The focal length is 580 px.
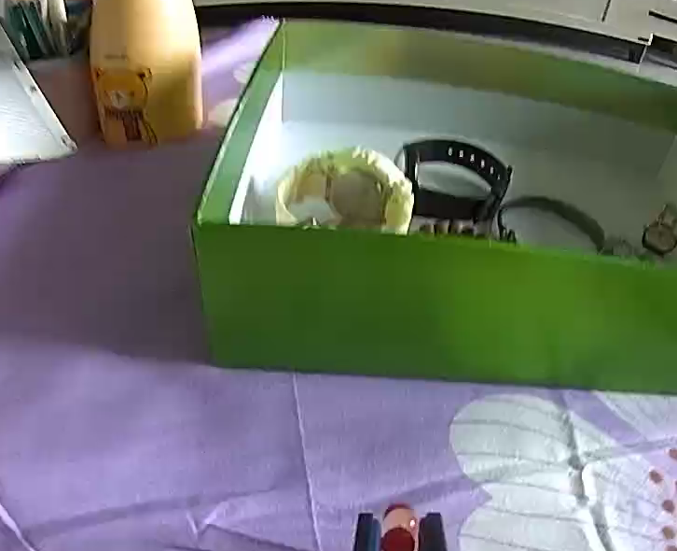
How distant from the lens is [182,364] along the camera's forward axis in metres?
0.224

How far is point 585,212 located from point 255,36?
0.311m

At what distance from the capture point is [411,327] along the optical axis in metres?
0.203

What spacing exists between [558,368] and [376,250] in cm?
9.6

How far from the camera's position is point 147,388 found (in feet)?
0.703

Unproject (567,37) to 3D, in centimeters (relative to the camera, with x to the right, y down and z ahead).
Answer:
(80.4, -91.2, 187.5)

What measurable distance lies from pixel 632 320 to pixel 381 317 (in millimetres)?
94

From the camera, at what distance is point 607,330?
0.650ft

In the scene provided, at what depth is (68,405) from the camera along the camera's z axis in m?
0.206

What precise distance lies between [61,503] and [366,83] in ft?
0.943

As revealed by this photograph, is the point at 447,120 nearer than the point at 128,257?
No

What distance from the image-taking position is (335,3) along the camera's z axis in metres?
1.732

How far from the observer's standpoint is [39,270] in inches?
10.27

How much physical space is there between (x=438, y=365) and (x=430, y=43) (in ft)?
0.684

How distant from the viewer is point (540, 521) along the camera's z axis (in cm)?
18.2

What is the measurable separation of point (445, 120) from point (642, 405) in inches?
8.69

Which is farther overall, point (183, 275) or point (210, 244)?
point (183, 275)

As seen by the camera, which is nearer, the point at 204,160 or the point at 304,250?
the point at 304,250

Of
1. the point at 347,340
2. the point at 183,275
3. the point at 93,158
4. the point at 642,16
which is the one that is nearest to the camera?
the point at 347,340

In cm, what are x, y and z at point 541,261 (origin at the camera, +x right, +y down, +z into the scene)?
(6.5, -0.6, 17.7)

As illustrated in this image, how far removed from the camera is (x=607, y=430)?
0.212 metres

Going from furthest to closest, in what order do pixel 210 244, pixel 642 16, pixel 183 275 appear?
pixel 642 16 > pixel 183 275 > pixel 210 244

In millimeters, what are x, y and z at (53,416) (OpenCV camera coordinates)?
(-114, 50, 202)
